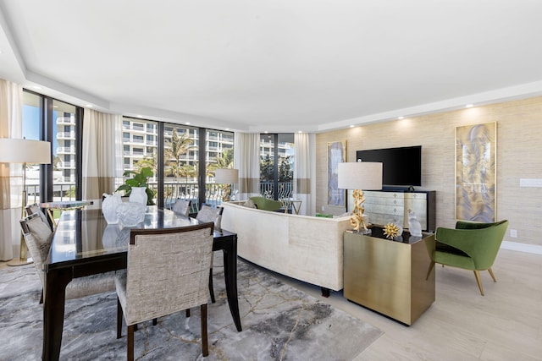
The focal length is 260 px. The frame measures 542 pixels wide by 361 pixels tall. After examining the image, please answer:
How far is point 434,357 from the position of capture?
1720 mm

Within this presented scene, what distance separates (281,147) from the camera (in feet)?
24.8

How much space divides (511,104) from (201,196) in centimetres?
630

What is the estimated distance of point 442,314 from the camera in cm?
226

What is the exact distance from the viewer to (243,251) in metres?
3.48

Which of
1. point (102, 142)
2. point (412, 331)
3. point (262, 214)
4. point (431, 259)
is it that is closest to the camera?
point (412, 331)

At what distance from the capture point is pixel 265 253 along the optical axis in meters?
3.09

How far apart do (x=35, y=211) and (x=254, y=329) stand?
2389 mm

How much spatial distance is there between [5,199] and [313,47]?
4311mm

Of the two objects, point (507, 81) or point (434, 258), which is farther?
point (507, 81)

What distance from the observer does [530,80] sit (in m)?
3.73

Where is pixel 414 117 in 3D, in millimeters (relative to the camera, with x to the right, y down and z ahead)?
(2989, -1305, 5480)

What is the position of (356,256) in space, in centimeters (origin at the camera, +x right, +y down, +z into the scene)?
(77, 69, 237)

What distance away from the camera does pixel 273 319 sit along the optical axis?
2.16 meters

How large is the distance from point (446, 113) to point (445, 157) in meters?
0.84

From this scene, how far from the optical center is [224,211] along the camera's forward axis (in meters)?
3.91

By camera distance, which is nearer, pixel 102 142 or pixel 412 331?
pixel 412 331

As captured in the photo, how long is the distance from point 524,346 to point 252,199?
12.6 feet

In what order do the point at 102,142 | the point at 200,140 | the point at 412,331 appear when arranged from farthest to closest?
1. the point at 200,140
2. the point at 102,142
3. the point at 412,331

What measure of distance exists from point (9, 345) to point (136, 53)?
277 centimetres

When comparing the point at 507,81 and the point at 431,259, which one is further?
the point at 507,81

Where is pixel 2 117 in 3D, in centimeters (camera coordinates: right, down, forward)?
(-347, -81, 339)

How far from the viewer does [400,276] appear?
6.84 ft
